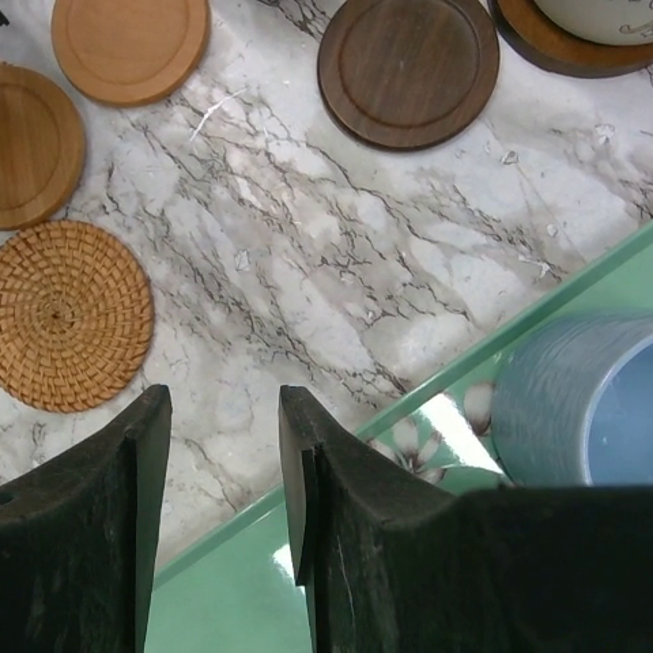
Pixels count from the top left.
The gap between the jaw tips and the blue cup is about 12.6 cm.
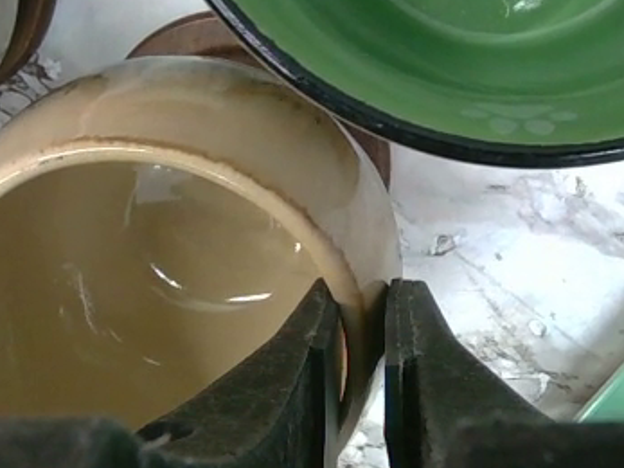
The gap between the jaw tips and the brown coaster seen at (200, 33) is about 9.9 cm.
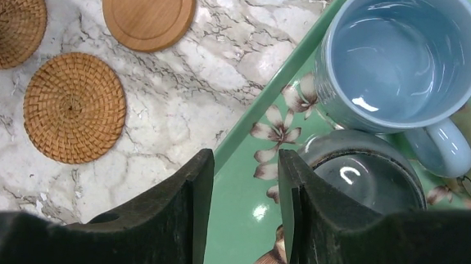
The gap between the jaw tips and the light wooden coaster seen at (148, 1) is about 21.7 cm.
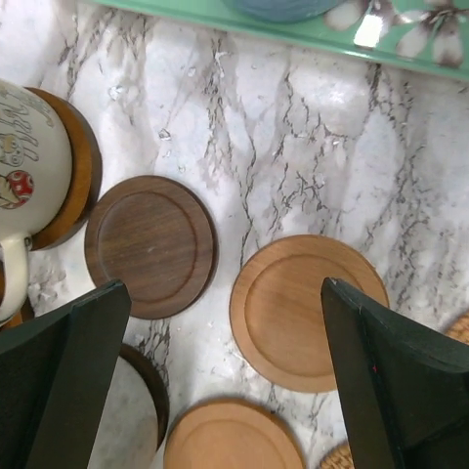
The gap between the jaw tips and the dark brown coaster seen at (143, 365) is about 12.5 cm.
